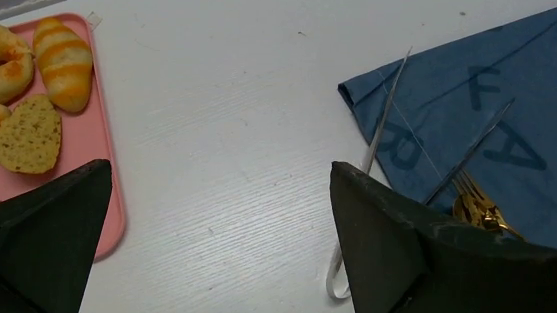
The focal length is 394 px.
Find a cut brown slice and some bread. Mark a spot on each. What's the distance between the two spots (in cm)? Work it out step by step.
Cut brown slice: at (27, 134), depth ≈ 40.0 cm
Bread: at (63, 62), depth ≈ 43.1 cm
Gap across the image ≈ 8.2 cm
Depth gap = 43.1 - 40.0 = 3.1 cm
Distance = √(gap across the image² + depth gap²) = √(8.2² + 3.1²) = 8.8 cm
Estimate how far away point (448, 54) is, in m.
0.459
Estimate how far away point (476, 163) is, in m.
0.399
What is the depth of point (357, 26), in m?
0.486
